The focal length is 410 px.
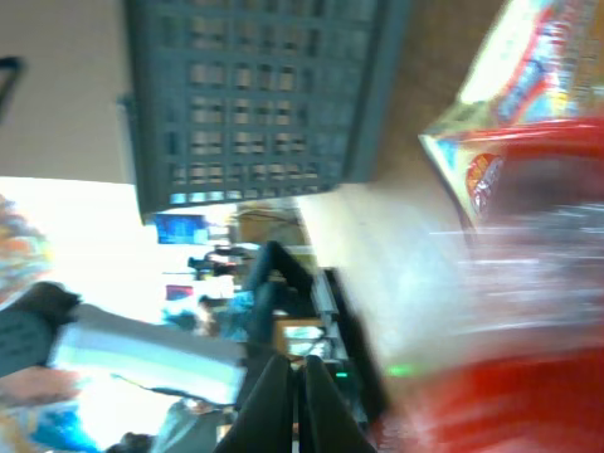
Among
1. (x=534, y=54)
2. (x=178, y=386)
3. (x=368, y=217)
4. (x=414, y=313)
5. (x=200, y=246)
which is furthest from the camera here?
(x=200, y=246)

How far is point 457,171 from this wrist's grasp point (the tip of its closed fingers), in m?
0.209

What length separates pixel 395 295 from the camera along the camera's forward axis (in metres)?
0.444

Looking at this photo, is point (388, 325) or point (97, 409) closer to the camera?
point (388, 325)

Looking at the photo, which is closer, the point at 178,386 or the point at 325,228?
the point at 178,386

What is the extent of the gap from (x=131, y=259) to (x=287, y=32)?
295.7 centimetres

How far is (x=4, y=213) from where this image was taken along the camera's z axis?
108.61 inches

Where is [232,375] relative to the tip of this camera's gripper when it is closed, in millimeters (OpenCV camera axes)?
(-77, 134, 365)

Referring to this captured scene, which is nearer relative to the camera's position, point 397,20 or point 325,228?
point 397,20

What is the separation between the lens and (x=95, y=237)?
2.957 m

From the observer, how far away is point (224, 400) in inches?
17.87

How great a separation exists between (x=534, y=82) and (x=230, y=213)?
7.786 feet

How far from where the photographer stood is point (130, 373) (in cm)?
43.4

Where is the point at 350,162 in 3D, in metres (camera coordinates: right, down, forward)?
(0.061, -0.080, 0.515)

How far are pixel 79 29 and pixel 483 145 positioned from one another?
726 mm

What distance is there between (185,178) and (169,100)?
0.303ft

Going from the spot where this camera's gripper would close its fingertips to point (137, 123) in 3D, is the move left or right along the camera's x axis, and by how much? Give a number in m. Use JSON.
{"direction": "left", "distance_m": 0.156}

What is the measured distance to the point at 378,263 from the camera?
1.602 feet

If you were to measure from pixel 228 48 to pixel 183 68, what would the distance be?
0.153 feet

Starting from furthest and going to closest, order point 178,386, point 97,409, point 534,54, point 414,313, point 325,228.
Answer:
1. point 97,409
2. point 325,228
3. point 178,386
4. point 414,313
5. point 534,54

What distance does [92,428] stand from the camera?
2.823 meters

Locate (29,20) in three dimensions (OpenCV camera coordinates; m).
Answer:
(-0.450, -0.340, 0.656)

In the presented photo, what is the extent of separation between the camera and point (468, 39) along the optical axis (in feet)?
1.065

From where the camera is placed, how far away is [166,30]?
0.350 m

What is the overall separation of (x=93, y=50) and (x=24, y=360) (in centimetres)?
56.0

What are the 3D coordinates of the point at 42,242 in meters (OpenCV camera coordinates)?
(-1.861, 0.113, 2.864)

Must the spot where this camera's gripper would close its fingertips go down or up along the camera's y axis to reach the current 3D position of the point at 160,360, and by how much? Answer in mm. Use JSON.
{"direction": "down", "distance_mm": 112}
